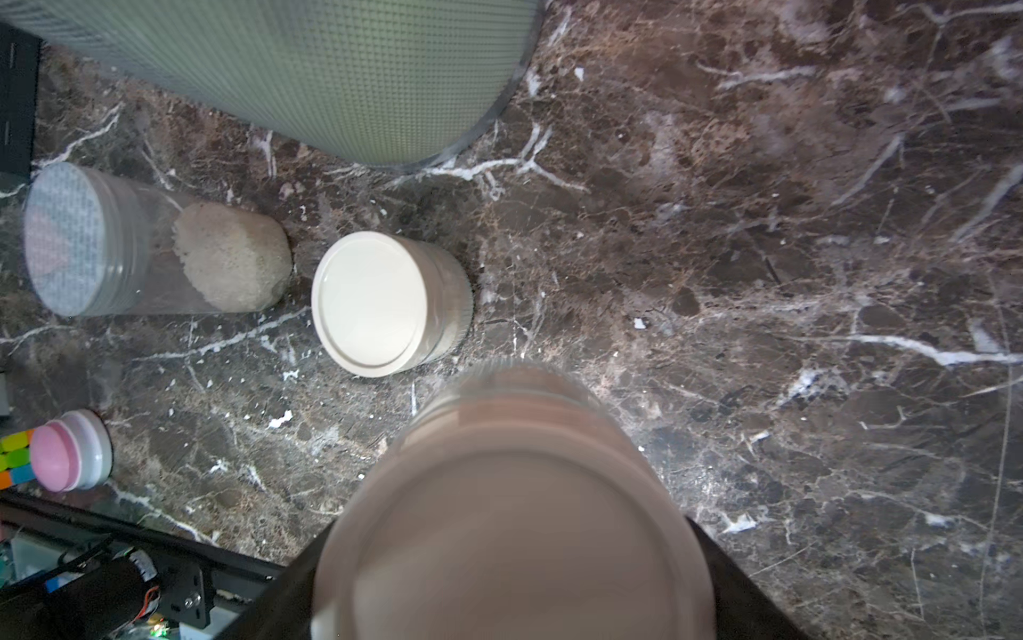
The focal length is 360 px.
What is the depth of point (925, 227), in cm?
19.1
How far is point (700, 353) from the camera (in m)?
0.227
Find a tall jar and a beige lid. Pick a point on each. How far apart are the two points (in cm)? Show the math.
Tall jar: pixel (129, 247), depth ≈ 20.9 cm
Beige lid: pixel (367, 283), depth ≈ 20.5 cm
Gap in the image plane ≈ 14.2 cm
Depth gap = 20.9 - 20.5 = 0.4 cm
Straight-line distance = sqrt(gap in the image plane^2 + depth gap^2) = sqrt(14.2^2 + 0.4^2) = 14.2 cm
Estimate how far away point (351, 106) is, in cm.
17.7
